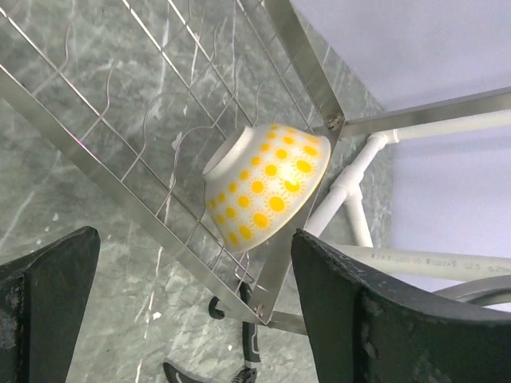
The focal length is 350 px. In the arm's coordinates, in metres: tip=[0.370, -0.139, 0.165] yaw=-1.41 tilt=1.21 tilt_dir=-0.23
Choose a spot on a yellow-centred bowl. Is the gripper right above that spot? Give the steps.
Yellow-centred bowl: at (267, 167)
Going straight down, the gripper lands at: (54, 238)
Gap right in the picture ≈ 0.088 m
Gap up in the picture ≈ 0.049 m
Picture right, in the arm's axes = (cos(yaw), sin(yaw)) = (cos(-1.41), sin(-1.41)) = (0.160, -0.987)
Picture up, in the arm's axes = (-sin(yaw), cos(yaw)) = (0.987, 0.160)
Move = gap right · picture right + gap up · picture up = 0.088 · (0.160, -0.987) + 0.049 · (0.987, 0.160) = (0.062, -0.079) m
Target = tip + move = (0.370, -0.139) + (0.062, -0.079) = (0.432, -0.218) m
Length of the move = √(0.062² + (-0.079)²) = 0.100 m
Lined up (within 0.02 m)? 0.100 ≥ 0.02, so no
